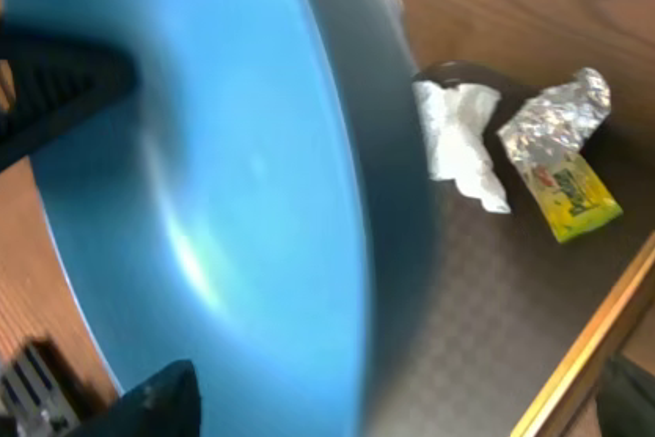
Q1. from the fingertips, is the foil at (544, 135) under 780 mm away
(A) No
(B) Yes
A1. B

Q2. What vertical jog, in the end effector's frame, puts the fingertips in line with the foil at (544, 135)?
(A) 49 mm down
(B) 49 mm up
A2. A

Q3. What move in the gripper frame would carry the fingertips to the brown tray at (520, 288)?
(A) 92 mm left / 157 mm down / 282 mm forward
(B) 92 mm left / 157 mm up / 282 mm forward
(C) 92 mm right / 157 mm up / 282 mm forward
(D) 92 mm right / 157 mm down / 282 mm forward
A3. D

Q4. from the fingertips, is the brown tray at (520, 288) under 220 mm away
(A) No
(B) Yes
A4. A

